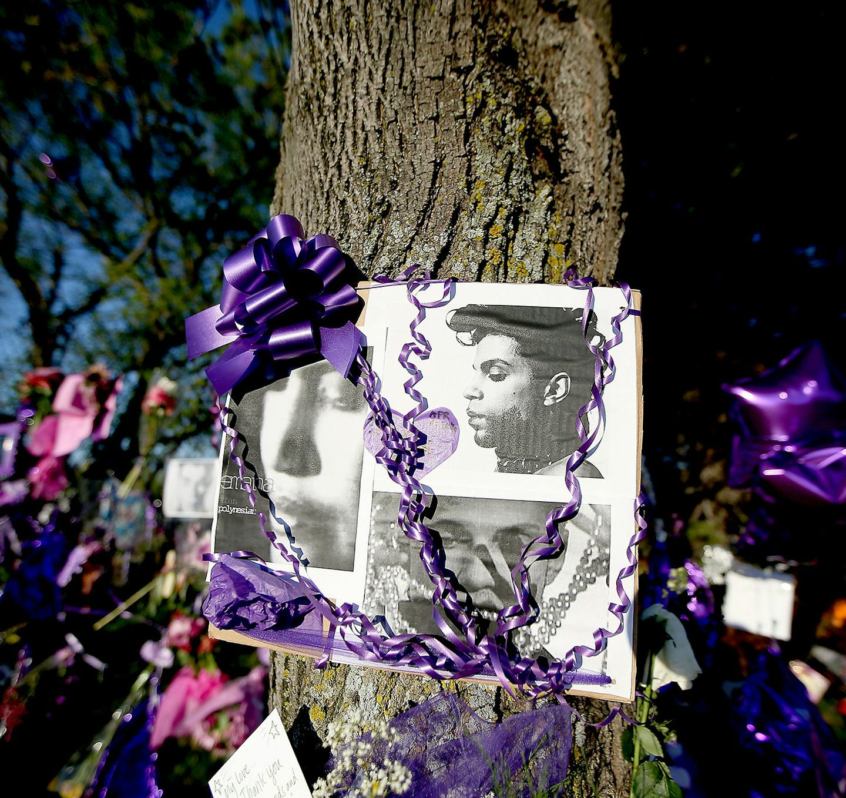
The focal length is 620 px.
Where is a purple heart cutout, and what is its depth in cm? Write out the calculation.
Pixel: (432, 432)
Edges: (365, 435), (457, 436)
Apparent size = √((457 − 365)² + (436 − 435)²) = 92 px
Actual size ≈ 9.0 cm
Depth = focal length × actual size / apparent size = 620 × 9.0 / 92 = 60.7 cm
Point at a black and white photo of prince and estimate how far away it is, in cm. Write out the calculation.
Pixel: (297, 467)
Edges: (282, 560), (312, 364)
Apparent size = √((312 − 282)² + (560 − 364)²) = 198 px
Actual size ≈ 20.6 cm
Depth = focal length × actual size / apparent size = 620 × 20.6 / 198 = 64.5 cm
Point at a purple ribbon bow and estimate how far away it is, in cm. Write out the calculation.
Pixel: (278, 307)
Edges: (188, 359), (342, 261)
Apparent size = √((342 − 188)² + (359 − 261)²) = 183 px
Actual size ≈ 19.1 cm
Depth = focal length × actual size / apparent size = 620 × 19.1 / 183 = 64.7 cm
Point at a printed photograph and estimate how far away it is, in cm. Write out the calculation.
Pixel: (518, 385)
Edges: (368, 301), (634, 448)
Apparent size = √((634 − 368)² + (448 − 301)²) = 304 px
Actual size ≈ 29.6 cm
Depth = focal length × actual size / apparent size = 620 × 29.6 / 304 = 60.4 cm
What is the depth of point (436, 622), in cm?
57.7
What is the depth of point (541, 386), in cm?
60.3
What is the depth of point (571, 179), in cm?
74.9
